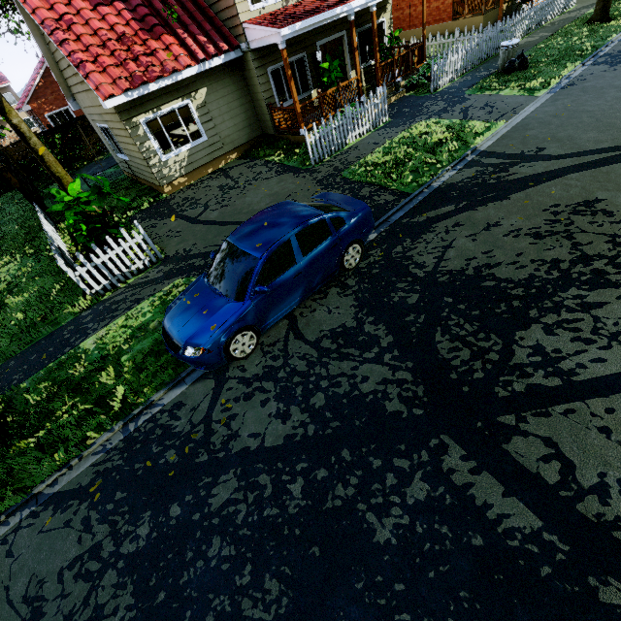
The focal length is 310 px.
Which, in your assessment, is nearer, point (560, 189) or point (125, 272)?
point (560, 189)

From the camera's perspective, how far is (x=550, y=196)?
6434 millimetres

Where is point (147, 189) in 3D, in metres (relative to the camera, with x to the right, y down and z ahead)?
(-6.95, -5.14, 13.20)

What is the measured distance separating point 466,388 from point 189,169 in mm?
12509

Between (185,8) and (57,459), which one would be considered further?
(185,8)

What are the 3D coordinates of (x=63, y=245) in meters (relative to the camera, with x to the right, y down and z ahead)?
(-8.33, -2.21, 10.48)

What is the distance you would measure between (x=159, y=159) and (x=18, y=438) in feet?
32.4

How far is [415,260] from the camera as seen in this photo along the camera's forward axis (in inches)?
241

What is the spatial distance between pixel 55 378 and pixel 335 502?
6097 millimetres

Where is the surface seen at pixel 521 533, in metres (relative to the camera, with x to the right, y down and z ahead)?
(2.02, 2.14, 2.98)

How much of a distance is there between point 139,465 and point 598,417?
590 centimetres

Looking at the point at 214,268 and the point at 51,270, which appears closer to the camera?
the point at 214,268

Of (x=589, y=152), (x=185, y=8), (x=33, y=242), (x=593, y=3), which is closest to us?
(x=589, y=152)

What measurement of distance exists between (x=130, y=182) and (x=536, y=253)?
1620 centimetres

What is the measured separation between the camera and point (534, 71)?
11820 millimetres

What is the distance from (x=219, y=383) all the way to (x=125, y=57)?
11.2 m

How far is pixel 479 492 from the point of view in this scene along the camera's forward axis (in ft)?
10.8

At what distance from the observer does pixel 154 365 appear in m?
5.81

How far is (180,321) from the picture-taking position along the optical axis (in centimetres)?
521

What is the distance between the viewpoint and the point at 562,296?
4688 mm

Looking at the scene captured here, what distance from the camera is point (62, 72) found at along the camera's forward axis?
40.5 ft

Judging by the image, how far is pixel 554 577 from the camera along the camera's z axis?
2725 millimetres

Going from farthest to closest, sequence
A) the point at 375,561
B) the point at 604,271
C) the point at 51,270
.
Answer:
1. the point at 51,270
2. the point at 604,271
3. the point at 375,561
